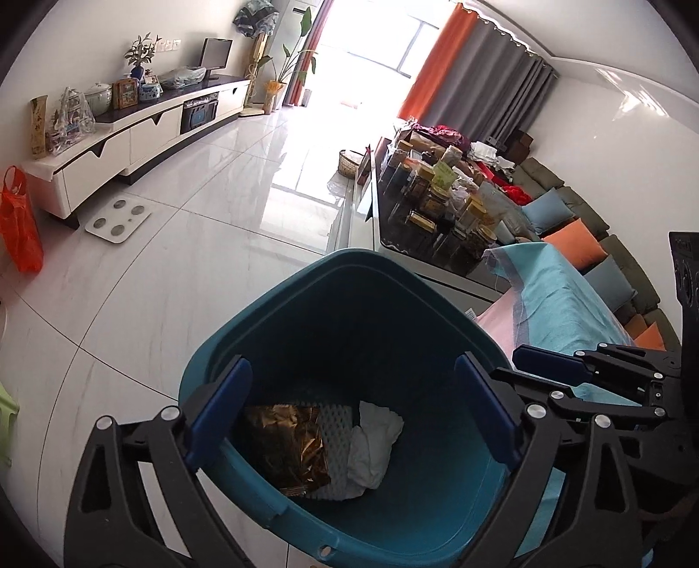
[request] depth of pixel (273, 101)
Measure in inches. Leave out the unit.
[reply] 94.1
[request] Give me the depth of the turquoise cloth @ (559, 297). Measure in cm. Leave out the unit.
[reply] 20.9
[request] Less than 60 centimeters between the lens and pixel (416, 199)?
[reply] No
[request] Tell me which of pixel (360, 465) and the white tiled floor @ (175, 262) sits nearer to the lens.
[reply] pixel (360, 465)
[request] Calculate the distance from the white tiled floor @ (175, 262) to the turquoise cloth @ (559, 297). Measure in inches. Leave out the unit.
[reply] 43.8
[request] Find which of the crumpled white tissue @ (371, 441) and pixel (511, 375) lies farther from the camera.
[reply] crumpled white tissue @ (371, 441)
